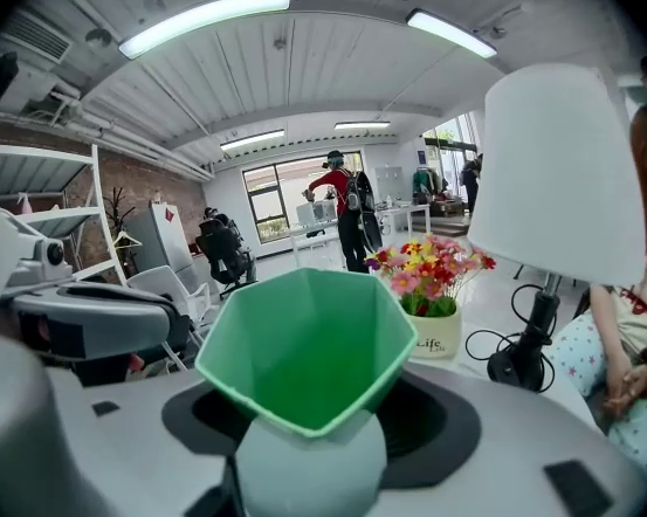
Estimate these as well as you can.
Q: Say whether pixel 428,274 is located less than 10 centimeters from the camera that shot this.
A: no
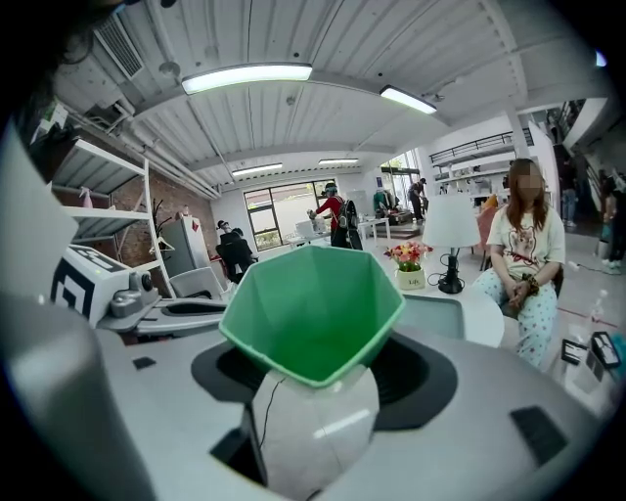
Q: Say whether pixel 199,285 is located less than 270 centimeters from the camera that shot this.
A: yes
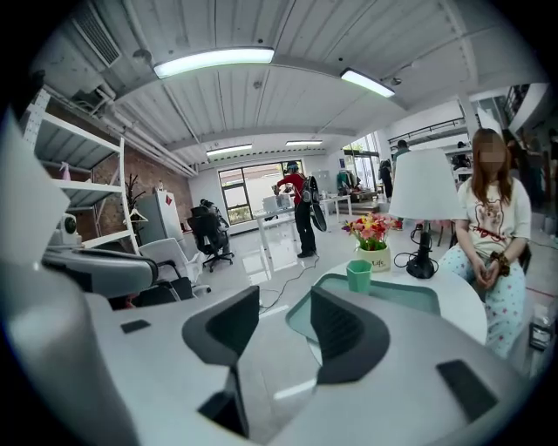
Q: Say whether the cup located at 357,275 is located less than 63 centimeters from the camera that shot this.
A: yes
